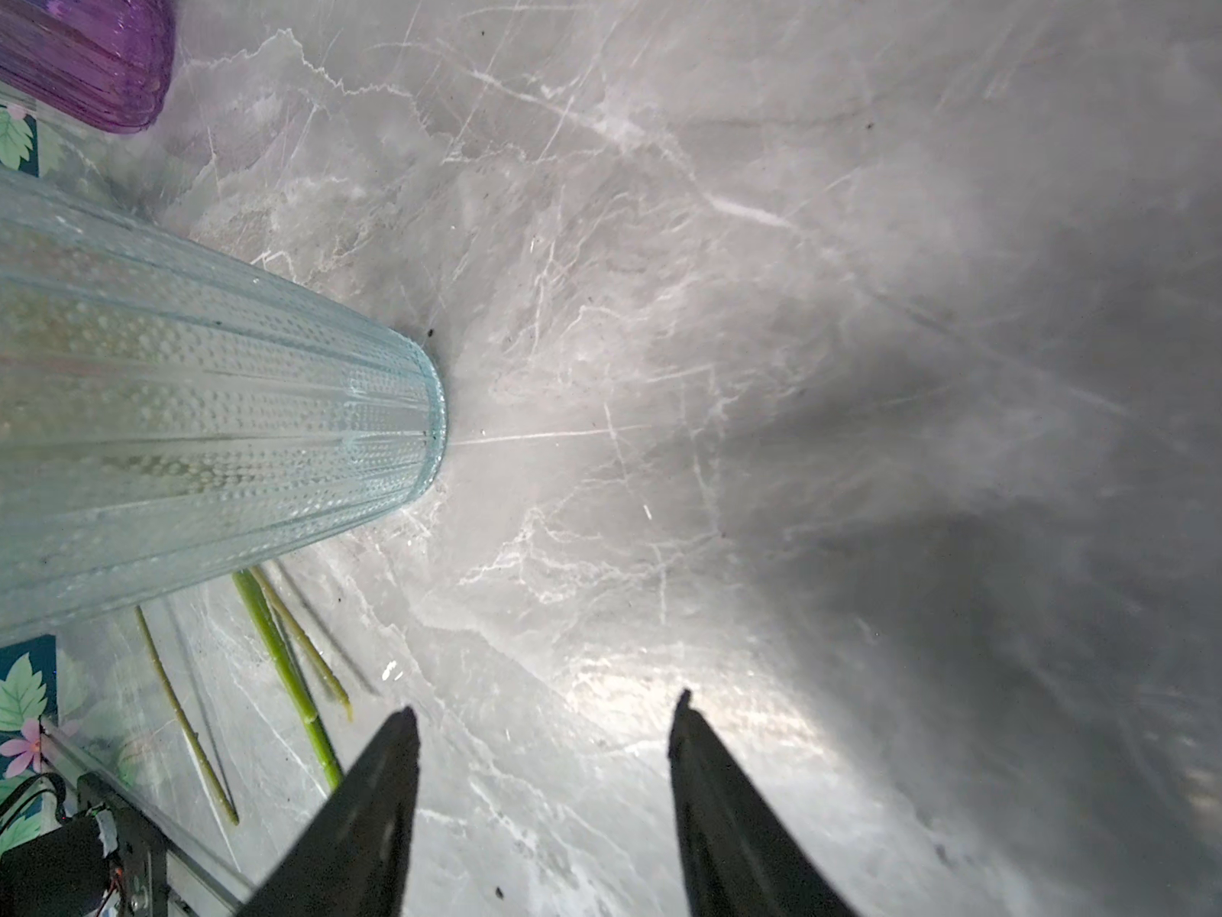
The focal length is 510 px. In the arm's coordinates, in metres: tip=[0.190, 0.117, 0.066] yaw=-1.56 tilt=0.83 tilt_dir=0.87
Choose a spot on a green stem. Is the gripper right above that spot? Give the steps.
Green stem: at (273, 600)
Going straight down, the gripper lands at: (667, 647)
Error right in the picture ≈ -0.215 m
Error up in the picture ≈ -0.020 m, after correcting for the viewing angle (in raw pixels, the point is above the landing spot)
Picture right, in the arm's axes = (cos(yaw), sin(yaw)) = (cos(-1.56), sin(-1.56)) = (0.011, -1.000)
Picture up, in the arm's axes = (-sin(yaw), cos(yaw)) = (1.000, 0.011)
Move = error right · picture right + error up · picture up = -0.215 · (0.011, -1.000) + (-0.020) · (1.000, 0.011) = (-0.022, 0.215) m
New position = tip + move = (0.190, 0.117) + (-0.022, 0.215) = (0.168, 0.332) m
Distance to move = √((-0.022)² + 0.215²) = 0.216 m
Lined up (within 0.02 m)? 0.216 ≥ 0.02, so no
